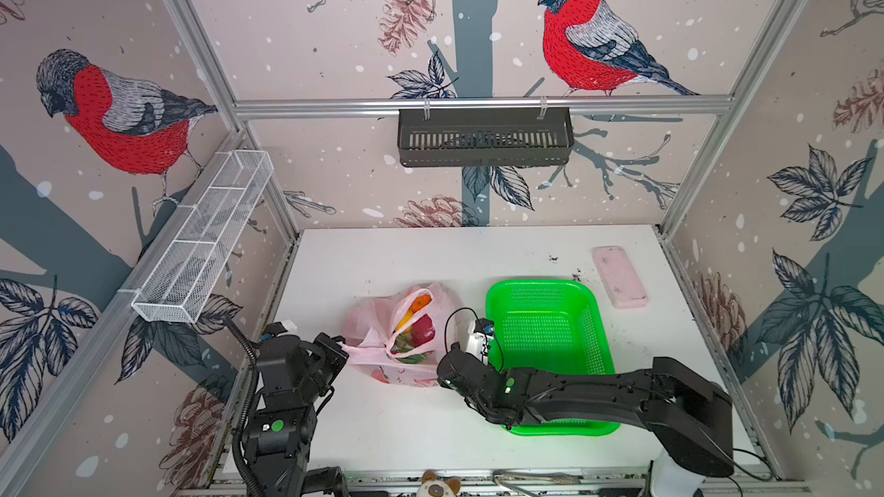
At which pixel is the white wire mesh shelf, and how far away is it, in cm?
(194, 249), 77.9 cm
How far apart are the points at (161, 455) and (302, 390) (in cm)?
38.7
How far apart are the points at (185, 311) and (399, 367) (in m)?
0.387
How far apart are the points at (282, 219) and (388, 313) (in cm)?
53.9
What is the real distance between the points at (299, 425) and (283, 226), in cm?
85.8
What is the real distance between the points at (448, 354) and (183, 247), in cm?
55.3
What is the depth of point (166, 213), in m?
0.771
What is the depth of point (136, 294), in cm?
64.3
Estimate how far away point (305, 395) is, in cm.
60.0
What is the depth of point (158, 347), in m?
0.744
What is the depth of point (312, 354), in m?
0.682
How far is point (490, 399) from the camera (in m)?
0.631
